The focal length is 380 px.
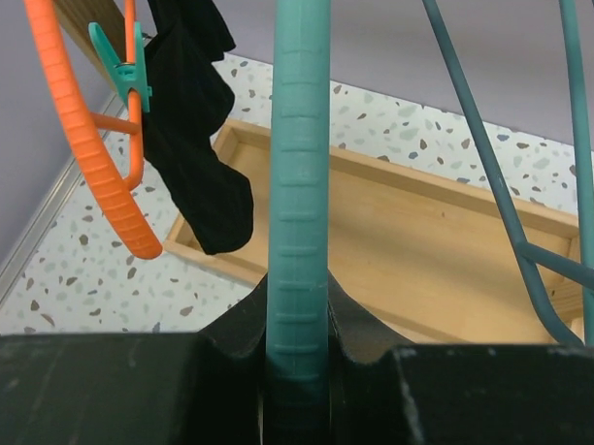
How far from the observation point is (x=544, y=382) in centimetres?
3.1

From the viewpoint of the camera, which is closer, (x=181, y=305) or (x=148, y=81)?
(x=148, y=81)

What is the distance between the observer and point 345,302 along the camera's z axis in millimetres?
103

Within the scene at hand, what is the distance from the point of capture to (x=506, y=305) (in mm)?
523

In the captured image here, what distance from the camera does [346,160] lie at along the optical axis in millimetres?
581

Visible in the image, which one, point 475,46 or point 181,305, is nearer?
point 475,46

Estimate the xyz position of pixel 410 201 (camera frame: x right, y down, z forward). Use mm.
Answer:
(176, -33, 590)

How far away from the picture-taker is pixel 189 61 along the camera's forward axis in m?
0.324

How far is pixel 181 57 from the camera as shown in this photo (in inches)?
11.43

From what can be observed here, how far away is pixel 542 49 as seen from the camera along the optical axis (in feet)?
1.544

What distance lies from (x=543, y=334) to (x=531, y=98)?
336mm

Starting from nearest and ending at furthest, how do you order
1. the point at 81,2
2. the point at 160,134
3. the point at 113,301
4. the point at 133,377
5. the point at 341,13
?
the point at 133,377 → the point at 160,134 → the point at 81,2 → the point at 341,13 → the point at 113,301

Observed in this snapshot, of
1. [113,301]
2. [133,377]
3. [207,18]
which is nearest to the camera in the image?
[133,377]

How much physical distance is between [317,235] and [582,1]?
1.672ft

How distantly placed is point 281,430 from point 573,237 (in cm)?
60.5

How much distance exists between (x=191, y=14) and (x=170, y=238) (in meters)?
0.317

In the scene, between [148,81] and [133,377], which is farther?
[148,81]

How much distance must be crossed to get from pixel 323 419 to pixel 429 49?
0.582 meters

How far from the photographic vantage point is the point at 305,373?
7.2 cm

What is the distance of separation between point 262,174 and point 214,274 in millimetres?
183

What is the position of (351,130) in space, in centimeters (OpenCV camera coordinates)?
(9.4, -15.7, 65.2)

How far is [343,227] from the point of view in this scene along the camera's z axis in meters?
0.591

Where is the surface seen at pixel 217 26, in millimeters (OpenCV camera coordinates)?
(-83, -206, 401)
